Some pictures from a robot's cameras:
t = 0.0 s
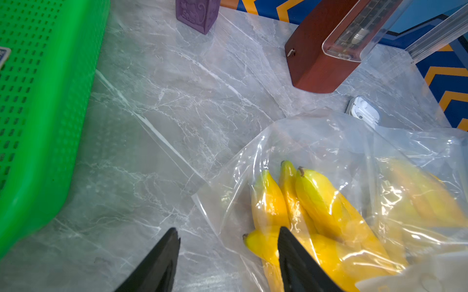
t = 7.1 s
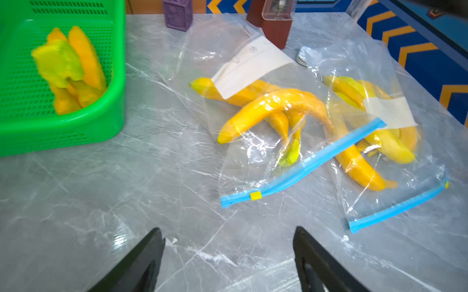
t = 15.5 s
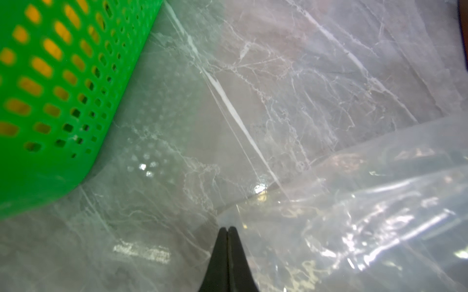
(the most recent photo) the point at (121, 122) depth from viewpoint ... 12.4 cm
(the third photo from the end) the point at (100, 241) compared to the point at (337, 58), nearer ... The point at (100, 241)
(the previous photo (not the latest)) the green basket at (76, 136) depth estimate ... 21.9 cm
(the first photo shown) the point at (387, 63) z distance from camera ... 42.4 cm
